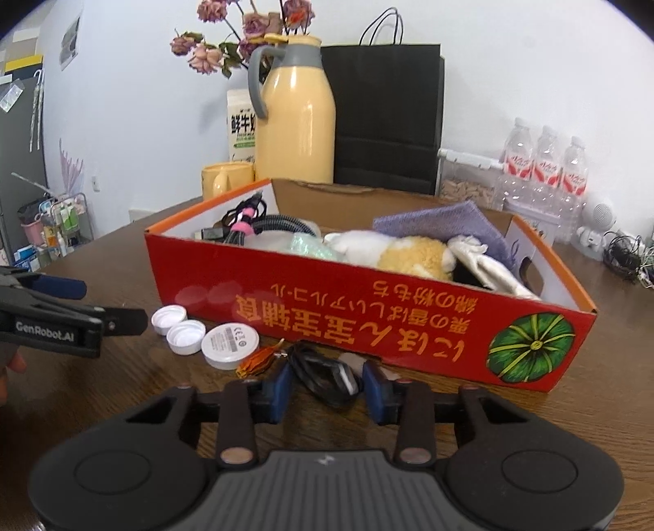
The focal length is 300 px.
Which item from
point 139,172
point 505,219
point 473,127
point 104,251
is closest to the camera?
point 505,219

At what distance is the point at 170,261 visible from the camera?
209 millimetres

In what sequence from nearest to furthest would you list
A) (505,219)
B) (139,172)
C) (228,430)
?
(228,430), (505,219), (139,172)

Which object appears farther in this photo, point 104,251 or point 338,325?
point 104,251

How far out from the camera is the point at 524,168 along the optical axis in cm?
45.6

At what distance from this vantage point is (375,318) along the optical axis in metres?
0.18

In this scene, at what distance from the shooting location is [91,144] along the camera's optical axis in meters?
1.08

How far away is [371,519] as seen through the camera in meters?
0.04

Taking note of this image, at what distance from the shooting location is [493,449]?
53 mm

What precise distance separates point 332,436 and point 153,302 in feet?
0.67

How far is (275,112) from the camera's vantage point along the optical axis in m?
0.41

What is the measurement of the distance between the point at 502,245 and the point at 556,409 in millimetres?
158

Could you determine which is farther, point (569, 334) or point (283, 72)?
point (283, 72)

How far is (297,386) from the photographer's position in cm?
17.9

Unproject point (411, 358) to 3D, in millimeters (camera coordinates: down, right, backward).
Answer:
(41, 54, -188)

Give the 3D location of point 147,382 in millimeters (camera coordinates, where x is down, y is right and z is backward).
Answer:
(59, -121, -171)

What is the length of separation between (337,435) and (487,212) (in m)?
0.31

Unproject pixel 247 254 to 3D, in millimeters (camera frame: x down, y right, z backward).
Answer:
(-25, -49, -182)

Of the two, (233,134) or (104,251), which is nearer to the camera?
(104,251)

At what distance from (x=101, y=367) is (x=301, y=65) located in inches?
19.19

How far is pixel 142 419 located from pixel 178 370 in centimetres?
12.7

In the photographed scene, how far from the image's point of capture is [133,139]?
0.93m

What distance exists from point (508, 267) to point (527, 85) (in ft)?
1.54
